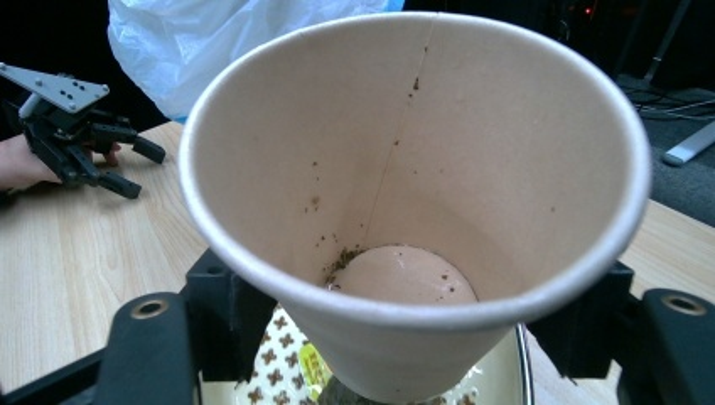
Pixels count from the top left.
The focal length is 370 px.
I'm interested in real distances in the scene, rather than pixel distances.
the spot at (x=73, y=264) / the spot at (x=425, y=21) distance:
442 mm
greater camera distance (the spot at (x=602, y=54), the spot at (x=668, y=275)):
The spot at (x=602, y=54)
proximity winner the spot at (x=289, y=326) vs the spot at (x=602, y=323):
The spot at (x=602, y=323)
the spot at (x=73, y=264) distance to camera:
380 mm
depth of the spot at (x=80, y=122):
426 mm
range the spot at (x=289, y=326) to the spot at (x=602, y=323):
151 mm
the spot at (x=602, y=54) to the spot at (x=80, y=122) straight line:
2034 mm
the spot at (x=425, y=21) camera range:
86 mm
